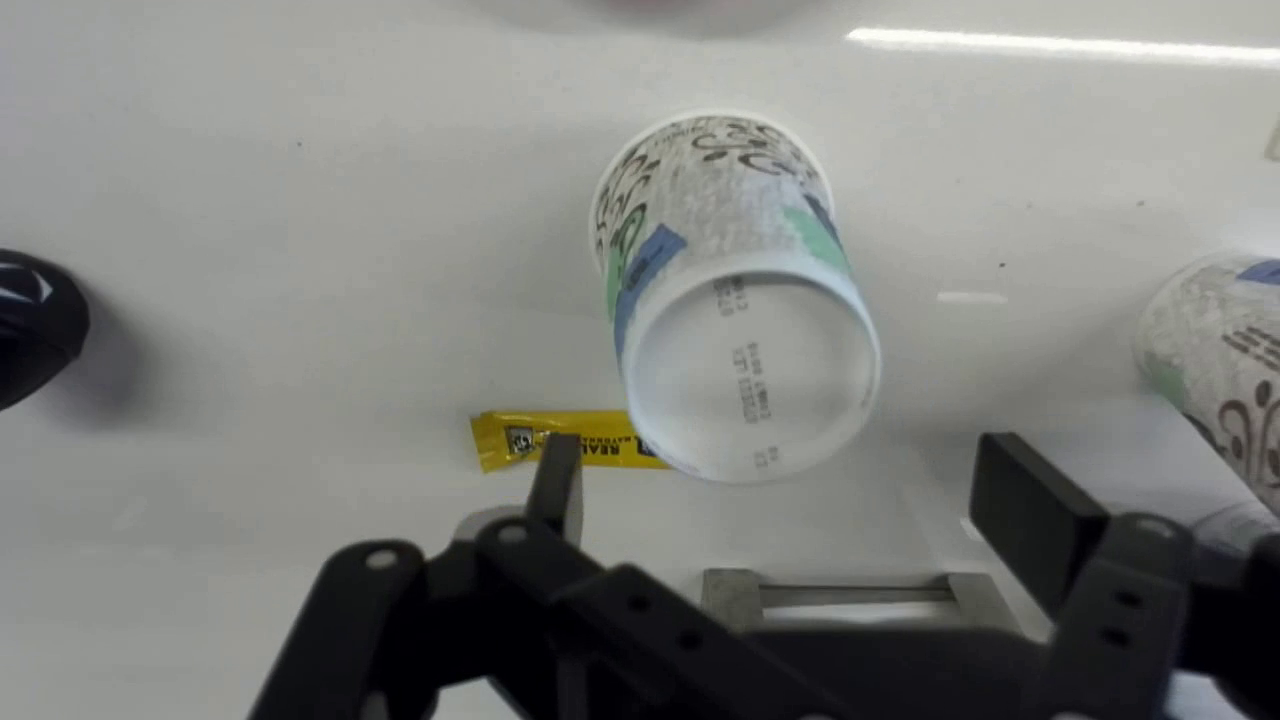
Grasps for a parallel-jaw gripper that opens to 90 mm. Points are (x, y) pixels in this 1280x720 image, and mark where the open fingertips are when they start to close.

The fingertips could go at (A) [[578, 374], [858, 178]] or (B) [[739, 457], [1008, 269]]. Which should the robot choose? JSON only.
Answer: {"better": "A", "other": "slips"}

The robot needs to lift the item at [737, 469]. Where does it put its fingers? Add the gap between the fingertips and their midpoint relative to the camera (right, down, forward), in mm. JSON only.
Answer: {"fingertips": [[584, 349], [889, 262]], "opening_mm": 84, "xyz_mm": [23, -15, 195]}

